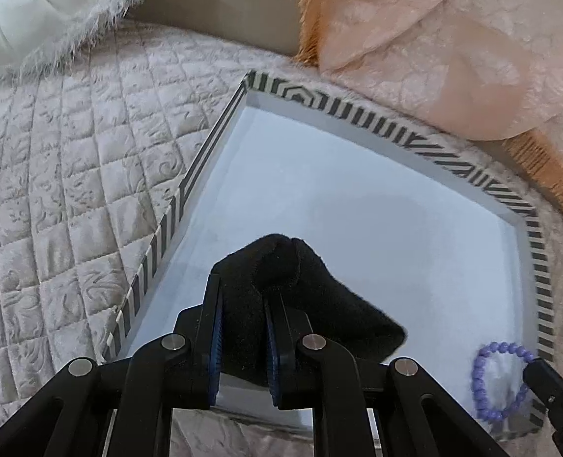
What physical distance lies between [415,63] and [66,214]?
0.357 m

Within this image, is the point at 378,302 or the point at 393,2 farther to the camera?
the point at 393,2

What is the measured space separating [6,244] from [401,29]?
38.8 cm

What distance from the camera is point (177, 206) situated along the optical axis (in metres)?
0.159

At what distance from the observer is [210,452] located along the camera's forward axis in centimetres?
12.9

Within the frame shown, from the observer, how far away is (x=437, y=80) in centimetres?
27.3

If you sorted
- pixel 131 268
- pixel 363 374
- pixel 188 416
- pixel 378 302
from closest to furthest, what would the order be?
pixel 363 374
pixel 188 416
pixel 131 268
pixel 378 302

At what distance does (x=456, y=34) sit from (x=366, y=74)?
4.69 inches

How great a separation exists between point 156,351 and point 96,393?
20 mm

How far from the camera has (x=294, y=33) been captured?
12.14 inches

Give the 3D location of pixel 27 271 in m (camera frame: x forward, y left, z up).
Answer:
(0.144, 0.161, -0.030)

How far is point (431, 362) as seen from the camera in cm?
18.2

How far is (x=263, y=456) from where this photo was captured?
0.442 feet

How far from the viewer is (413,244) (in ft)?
0.724

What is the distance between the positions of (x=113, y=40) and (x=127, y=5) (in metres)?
0.096

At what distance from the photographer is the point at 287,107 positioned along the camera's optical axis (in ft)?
0.774

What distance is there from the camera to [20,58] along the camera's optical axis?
7.19 inches

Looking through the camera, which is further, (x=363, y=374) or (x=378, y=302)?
(x=378, y=302)

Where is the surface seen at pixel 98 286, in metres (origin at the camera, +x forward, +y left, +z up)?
(0.157, 0.108, -0.037)

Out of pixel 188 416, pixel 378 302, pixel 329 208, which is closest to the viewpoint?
pixel 188 416

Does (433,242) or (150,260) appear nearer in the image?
(150,260)

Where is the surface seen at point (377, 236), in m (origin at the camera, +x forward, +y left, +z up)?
(0.215, -0.071, -0.006)

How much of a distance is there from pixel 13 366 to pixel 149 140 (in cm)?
19.4
